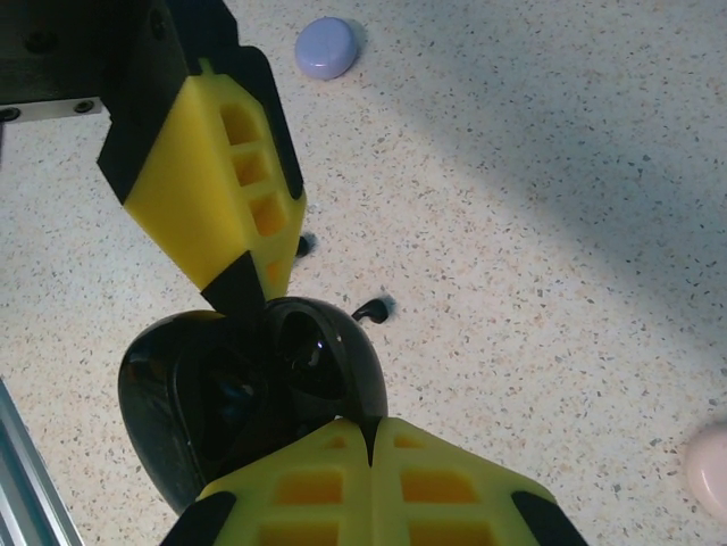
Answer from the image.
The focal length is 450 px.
Operator: is the spot at (301, 466) nearer to camera compared to the lilac case at (327, 48)
(yes/no)
Robot: Yes.
Operator: is the spot at (369, 479) nearer to camera compared to the spot at (573, 303)
(yes/no)
Robot: Yes.
Operator: is the spot at (631, 24) nearer to camera compared to the spot at (236, 333)
(yes/no)
Robot: No.
Operator: is the spot at (448, 173) nearer to camera compared to the spot at (676, 246)
(yes/no)
Robot: No.
Operator: Roughly how far is the spot at (631, 24) from the lilac case at (327, 48) in the actual scene? A rough figure will do. Don't use digits.
Robot: Eight inches.
Operator: What is the distance between the spot at (573, 303) and the spot at (301, 466), measured point to point? A rough figure will do. Don't use digits.
Robot: Nine inches.
